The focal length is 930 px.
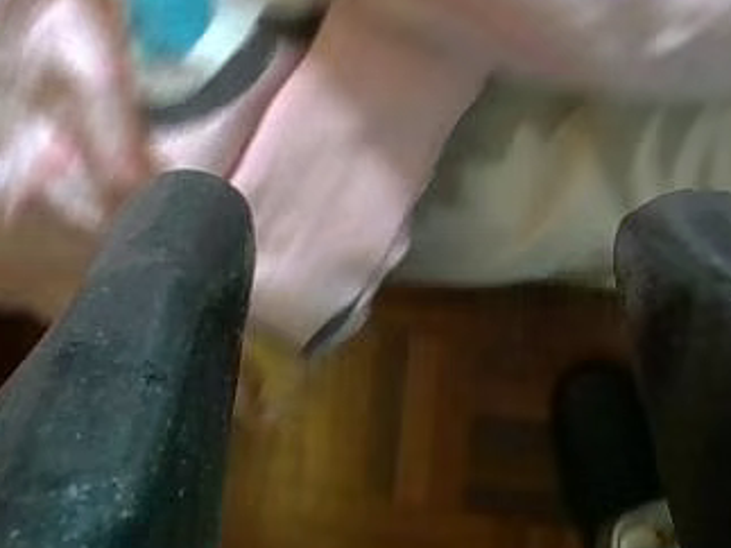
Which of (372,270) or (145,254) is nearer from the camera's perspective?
(145,254)

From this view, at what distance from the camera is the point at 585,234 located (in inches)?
11.44

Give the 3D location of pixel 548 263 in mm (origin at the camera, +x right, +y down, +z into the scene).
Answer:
(61, -4, 306)

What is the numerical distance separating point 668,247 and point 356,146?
0.160 m

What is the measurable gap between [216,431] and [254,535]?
0.703 meters

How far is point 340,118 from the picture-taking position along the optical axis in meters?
0.240

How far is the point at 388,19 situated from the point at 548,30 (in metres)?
0.043

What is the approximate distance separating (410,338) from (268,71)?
1.609 feet

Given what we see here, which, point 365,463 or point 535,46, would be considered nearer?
point 535,46

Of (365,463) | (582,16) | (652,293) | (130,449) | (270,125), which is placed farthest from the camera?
(365,463)

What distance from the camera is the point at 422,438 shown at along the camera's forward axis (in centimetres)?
71.3

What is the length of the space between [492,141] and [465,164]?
11 millimetres

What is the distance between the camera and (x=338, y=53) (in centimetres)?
23.4

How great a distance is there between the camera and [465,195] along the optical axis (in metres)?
0.287

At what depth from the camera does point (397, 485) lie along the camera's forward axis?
28.30 inches

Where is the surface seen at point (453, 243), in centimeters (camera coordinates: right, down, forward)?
(2.9, -1.1, 30.3)

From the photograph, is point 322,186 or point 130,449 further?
point 322,186

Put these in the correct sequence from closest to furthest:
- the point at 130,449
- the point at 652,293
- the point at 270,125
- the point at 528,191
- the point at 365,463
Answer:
the point at 130,449, the point at 652,293, the point at 270,125, the point at 528,191, the point at 365,463

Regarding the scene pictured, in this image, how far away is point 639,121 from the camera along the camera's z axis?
0.854 ft

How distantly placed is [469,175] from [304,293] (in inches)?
2.65

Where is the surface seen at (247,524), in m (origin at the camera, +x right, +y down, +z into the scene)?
(-0.095, 0.198, 0.749)

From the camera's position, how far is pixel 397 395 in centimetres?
71.6

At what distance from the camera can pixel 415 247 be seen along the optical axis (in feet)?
1.002
